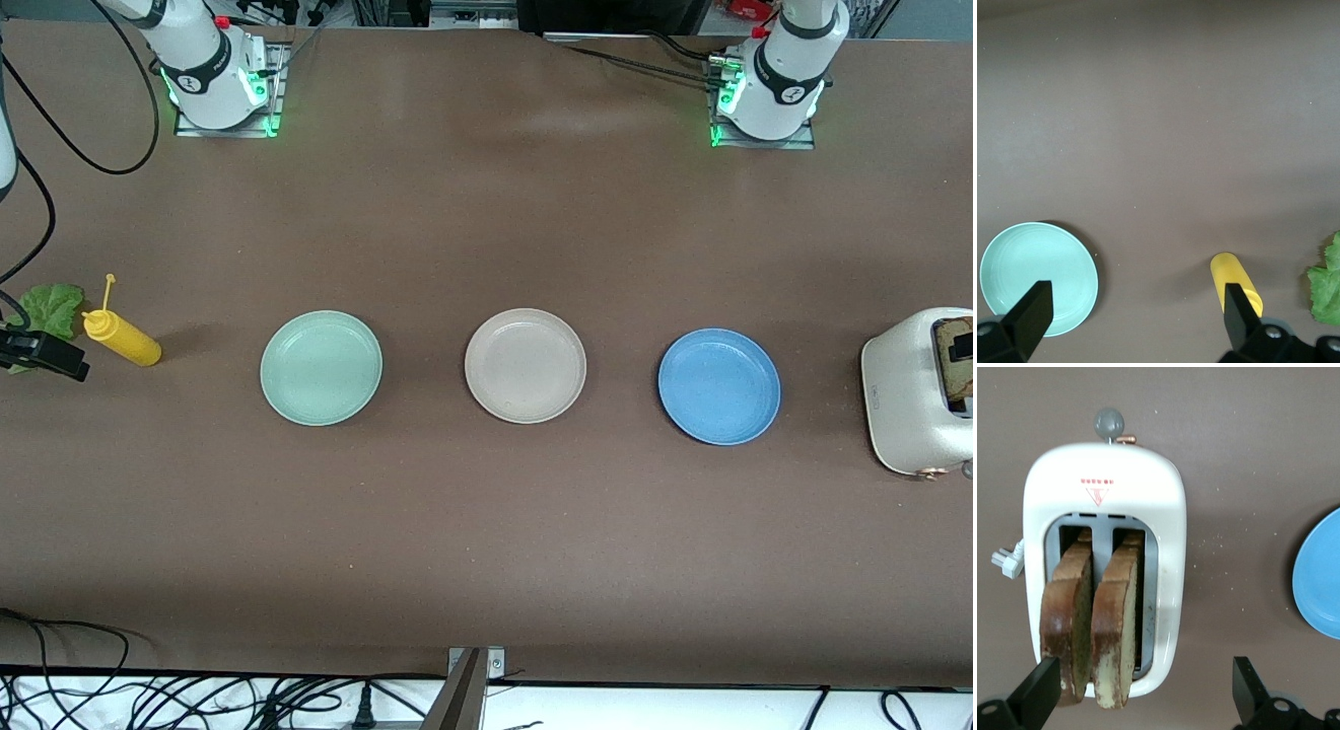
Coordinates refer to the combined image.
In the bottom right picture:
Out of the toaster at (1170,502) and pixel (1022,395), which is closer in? the toaster at (1170,502)
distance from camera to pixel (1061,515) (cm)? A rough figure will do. approximately 22cm
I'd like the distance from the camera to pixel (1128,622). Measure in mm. approximately 203mm
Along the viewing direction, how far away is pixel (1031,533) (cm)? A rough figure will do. approximately 23cm
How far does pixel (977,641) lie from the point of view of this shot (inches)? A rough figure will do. approximately 17in
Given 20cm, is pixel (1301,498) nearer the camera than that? nope
